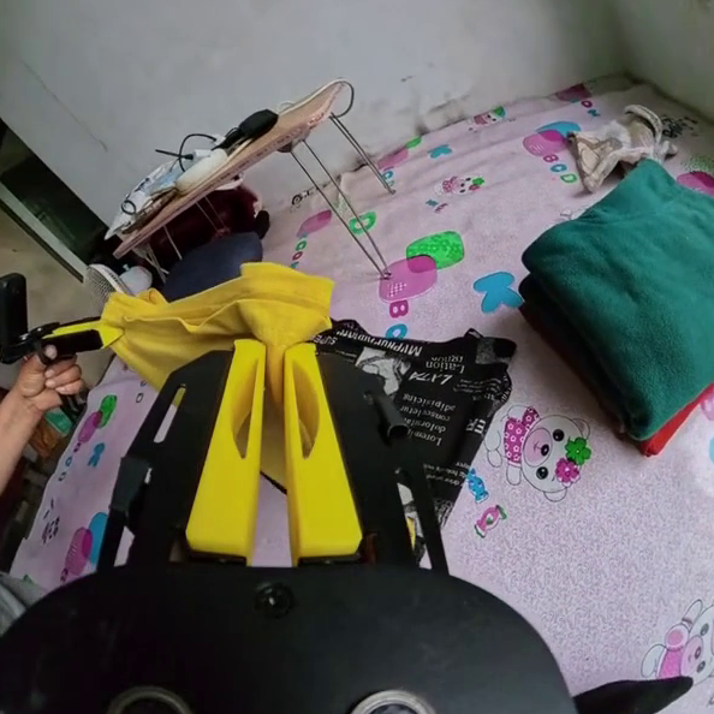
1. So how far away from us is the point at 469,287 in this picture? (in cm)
Approx. 56.5 cm.
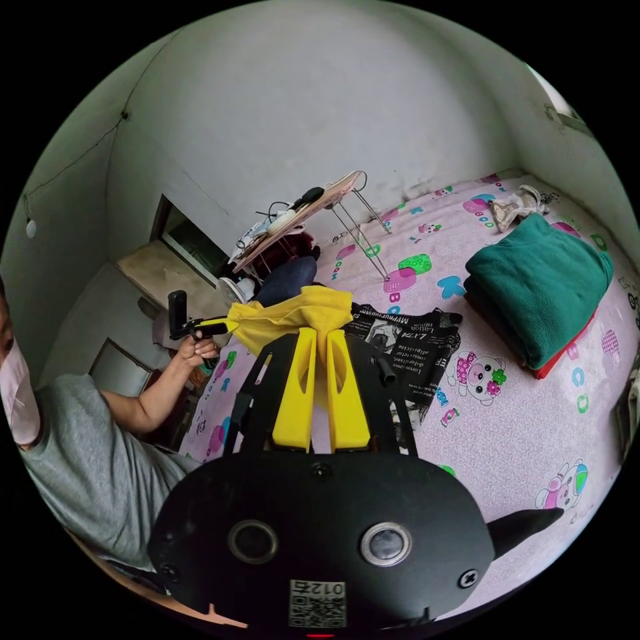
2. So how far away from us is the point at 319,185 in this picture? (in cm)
Approx. 90.7 cm.
